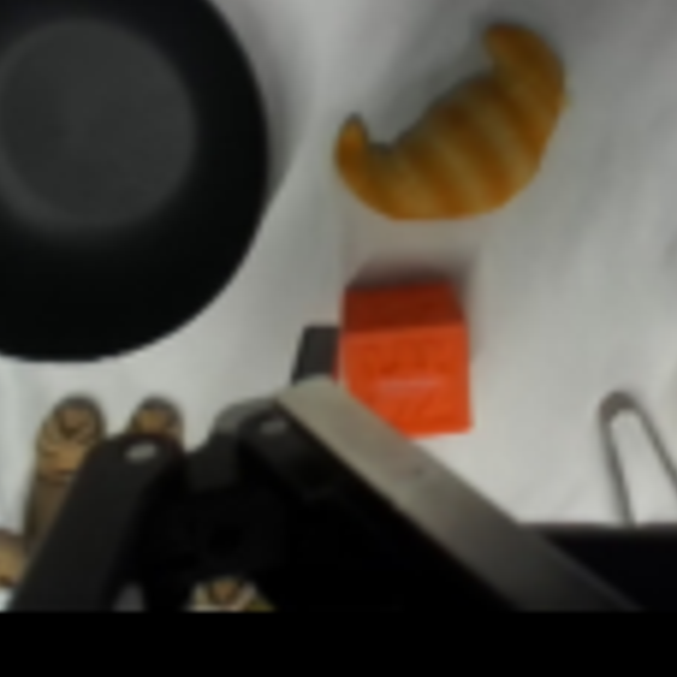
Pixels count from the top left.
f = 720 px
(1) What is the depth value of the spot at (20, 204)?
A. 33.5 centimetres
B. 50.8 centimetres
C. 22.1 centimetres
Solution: A.
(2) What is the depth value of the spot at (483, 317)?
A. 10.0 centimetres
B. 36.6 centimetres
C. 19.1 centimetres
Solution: B.
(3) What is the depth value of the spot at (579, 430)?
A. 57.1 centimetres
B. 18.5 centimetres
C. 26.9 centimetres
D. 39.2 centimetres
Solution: D.
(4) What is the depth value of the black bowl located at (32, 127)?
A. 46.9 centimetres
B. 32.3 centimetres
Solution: B.
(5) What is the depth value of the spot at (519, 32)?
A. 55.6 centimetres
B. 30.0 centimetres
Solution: B.
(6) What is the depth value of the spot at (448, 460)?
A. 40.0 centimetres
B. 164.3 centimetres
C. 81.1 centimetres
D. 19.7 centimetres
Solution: A.
